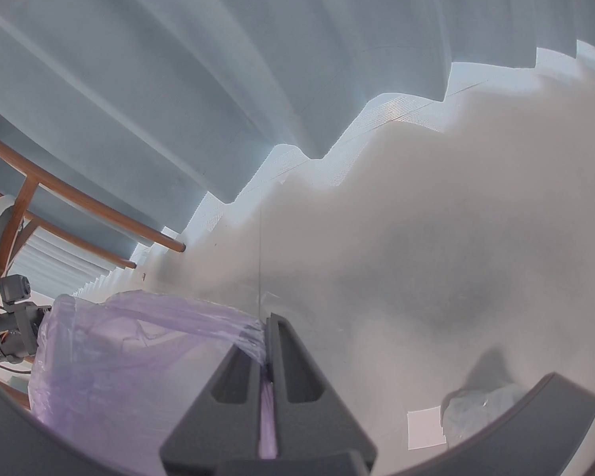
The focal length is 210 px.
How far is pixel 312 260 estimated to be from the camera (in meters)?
0.299

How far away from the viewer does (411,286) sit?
0.219 meters

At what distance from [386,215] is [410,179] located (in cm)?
6.7

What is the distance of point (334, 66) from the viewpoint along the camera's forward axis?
0.243 meters

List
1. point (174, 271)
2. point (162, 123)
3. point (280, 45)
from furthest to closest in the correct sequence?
point (174, 271)
point (162, 123)
point (280, 45)

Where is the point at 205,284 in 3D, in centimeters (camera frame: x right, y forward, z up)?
(-18.8, 39.6, -9.9)

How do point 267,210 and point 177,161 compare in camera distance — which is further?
point 267,210

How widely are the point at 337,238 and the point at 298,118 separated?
0.580 feet

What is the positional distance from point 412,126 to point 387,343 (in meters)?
0.330

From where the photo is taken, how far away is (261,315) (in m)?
0.306

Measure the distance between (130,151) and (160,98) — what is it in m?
0.166

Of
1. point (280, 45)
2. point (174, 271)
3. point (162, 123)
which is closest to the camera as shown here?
point (280, 45)

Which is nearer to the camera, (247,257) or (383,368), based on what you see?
(383,368)

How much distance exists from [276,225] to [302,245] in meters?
0.073

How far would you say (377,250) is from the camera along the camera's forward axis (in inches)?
10.11

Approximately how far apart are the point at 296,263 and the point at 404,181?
197 mm

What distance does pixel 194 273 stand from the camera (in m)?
0.432

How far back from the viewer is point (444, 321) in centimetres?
18.6

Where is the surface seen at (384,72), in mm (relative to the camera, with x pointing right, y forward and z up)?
(155, 266, 266)

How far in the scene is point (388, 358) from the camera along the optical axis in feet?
0.651

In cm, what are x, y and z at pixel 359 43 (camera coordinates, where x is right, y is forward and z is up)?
(10.7, 23.1, 29.1)

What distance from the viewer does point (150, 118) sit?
0.226 metres

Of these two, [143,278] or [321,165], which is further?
[143,278]
